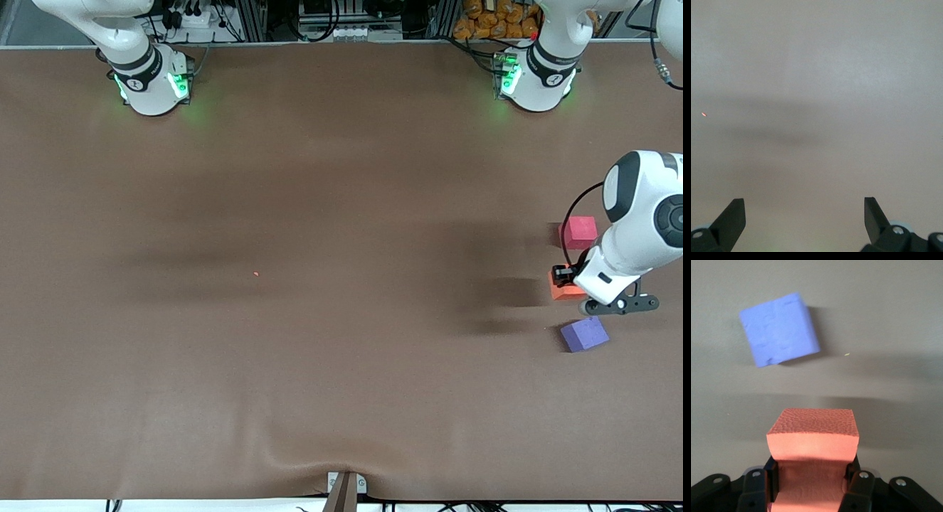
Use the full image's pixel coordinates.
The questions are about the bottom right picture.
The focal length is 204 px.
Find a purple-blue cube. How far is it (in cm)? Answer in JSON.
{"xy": [780, 330], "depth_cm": 19.7}
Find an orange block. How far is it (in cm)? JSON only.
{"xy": [813, 433], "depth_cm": 13.4}
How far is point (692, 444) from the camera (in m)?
0.293
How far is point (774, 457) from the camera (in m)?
0.135
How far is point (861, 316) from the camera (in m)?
0.247
